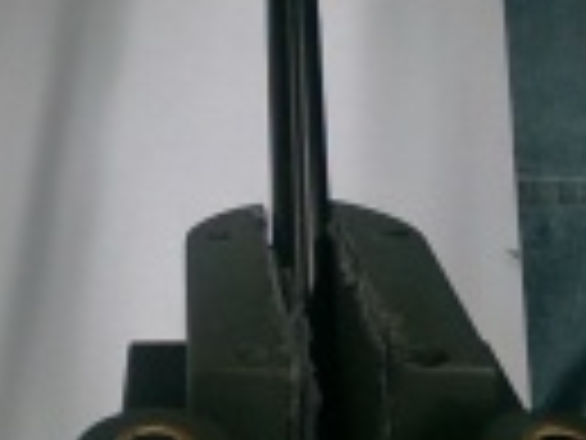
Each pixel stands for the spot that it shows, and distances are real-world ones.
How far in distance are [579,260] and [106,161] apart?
18.5cm

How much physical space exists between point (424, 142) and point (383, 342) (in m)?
0.157

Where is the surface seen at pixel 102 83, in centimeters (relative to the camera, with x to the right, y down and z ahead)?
(-4.5, -3.2, 22.9)

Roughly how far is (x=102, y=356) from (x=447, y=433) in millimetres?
135

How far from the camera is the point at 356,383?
0.292 feet

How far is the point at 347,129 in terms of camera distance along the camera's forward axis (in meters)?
0.235

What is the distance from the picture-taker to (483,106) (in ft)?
0.796

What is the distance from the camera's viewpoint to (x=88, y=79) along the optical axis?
0.229 meters

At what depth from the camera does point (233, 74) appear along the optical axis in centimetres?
23.6

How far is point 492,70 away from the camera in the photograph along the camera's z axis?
0.247 meters

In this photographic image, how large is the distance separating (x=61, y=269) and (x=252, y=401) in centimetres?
13.8

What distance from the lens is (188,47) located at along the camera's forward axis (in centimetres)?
23.7

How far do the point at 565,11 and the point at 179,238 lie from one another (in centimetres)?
23.2

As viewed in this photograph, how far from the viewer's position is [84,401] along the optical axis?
20.1 cm

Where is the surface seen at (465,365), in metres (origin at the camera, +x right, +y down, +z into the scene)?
(0.014, 0.012, 0.081)

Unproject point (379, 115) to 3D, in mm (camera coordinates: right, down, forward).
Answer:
(20, -25, 237)

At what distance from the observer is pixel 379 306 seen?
3.54 inches

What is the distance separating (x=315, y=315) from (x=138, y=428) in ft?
0.109
